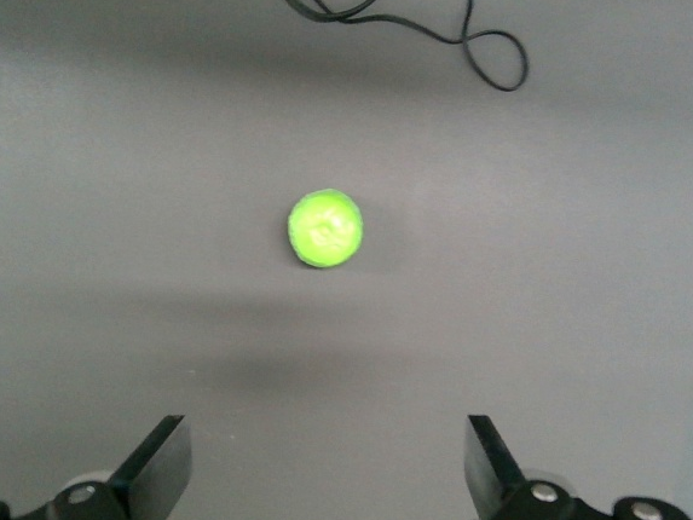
**How far away does the spot at (73, 467) sit from the point where this was shot? (in cm) A rough figure will do. Answer in JSON.**
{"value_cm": 52}

**How much distance separates the camera from the spot at (531, 93)? (in cm) A rough figure will do. Answer in JSON.**
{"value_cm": 48}

**Not the pixel distance, the real one: how far is the spot at (531, 93) from the apple at (325, 227)? (in cm) A rough figure will do. Answer in JSON.**
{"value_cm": 26}

**What is the range offset of the spot at (506, 415) behind the apple at (325, 227)? (in cm) A rough figure will do. Answer in JSON.**
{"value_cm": 11}

**Give the depth of the spot at (449, 204) relative to the camera. (in cm) A rough figure will do. Answer in JSON.**
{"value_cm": 49}

**depth of the spot at (365, 514)
(in cm) A rough figure will do. Answer in JSON.**
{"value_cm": 54}

